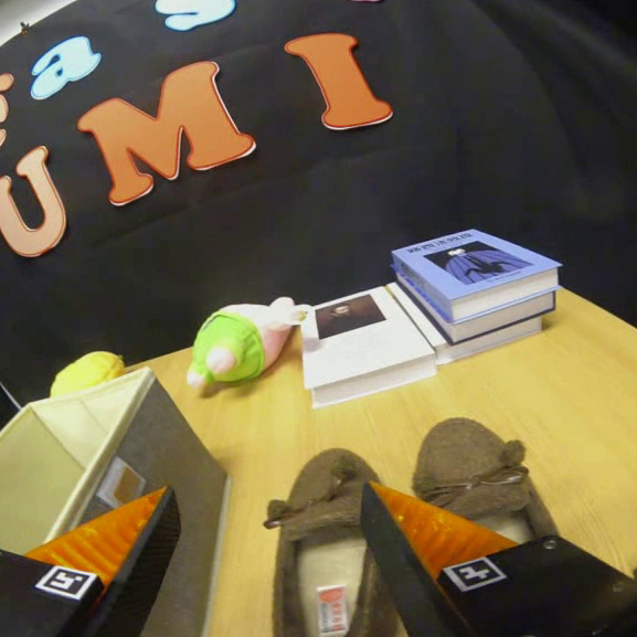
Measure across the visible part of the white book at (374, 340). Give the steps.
True size: about 16.0 cm
Edge pixels: (302, 360), (417, 329)
Size in pixels = sqrt((417 - 302)^2 + (360 - 329)^2) = 119 px
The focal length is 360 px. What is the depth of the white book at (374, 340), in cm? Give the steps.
Depth = focal length * true size / size in pixels = 360 * 16.0 / 119 = 48.4 cm
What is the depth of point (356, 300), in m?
0.60
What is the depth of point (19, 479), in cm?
28.7
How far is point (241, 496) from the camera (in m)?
0.33
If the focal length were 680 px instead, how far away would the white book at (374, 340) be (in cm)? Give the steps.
Depth = focal length * true size / size in pixels = 680 * 16.0 / 119 = 91.4 cm
